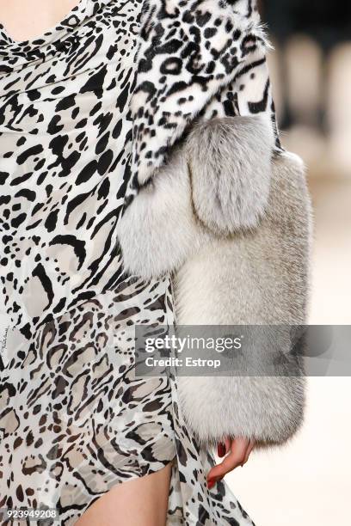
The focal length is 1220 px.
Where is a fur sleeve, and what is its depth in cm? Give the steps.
Position in the image: (249, 302)
Opposite edges: (233, 436), (282, 152)
Span in pixels = sqrt((282 - 233)^2 + (436 - 152)^2) = 288 px
Physical span: about 40.0 cm
Depth = focal length * physical span / span in pixels = 1220 * 40.0 / 288 = 169.4 cm
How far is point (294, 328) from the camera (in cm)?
170.8
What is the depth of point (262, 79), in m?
1.728
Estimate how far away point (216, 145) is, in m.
1.679
